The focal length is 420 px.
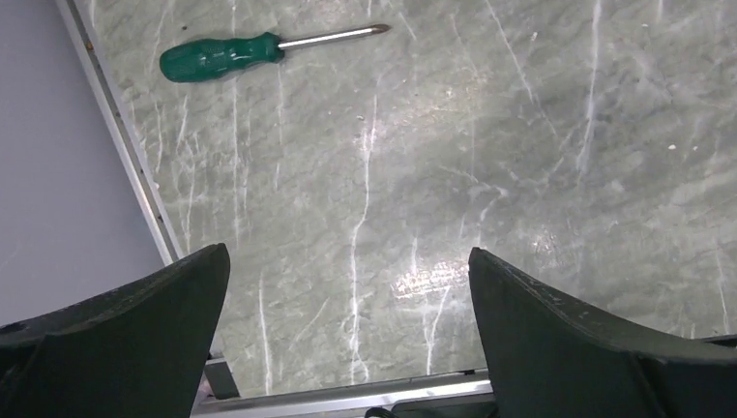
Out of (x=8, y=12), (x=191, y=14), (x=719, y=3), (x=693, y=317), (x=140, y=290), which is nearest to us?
(x=140, y=290)

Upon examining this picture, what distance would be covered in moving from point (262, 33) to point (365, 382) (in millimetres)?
266

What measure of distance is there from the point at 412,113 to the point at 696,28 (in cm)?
15.7

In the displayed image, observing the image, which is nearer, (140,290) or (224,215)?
(140,290)

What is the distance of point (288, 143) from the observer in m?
0.300

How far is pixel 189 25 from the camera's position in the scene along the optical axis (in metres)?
0.301

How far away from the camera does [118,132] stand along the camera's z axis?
358 millimetres

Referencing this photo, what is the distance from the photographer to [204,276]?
12.5 cm

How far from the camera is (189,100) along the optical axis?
1.031 feet

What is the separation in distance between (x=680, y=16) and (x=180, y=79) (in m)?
0.306

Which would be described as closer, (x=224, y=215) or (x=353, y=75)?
(x=353, y=75)

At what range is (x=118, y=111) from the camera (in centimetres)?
36.0

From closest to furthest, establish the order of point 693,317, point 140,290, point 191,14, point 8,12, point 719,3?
point 140,290, point 719,3, point 693,317, point 191,14, point 8,12

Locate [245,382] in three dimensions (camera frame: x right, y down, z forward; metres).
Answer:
(-0.108, 0.152, 0.363)

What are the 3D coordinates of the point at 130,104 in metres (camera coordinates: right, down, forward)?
(-0.192, -0.084, 0.331)

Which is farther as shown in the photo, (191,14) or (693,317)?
(191,14)

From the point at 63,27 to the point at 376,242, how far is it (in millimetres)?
338

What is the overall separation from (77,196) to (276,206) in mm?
170

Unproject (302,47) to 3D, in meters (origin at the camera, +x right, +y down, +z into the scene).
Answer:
(-0.044, -0.107, 0.277)

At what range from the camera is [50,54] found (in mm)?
345

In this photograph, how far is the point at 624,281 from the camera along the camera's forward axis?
0.257 m

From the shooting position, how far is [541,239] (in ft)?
0.870

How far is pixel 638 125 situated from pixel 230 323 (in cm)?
32.8
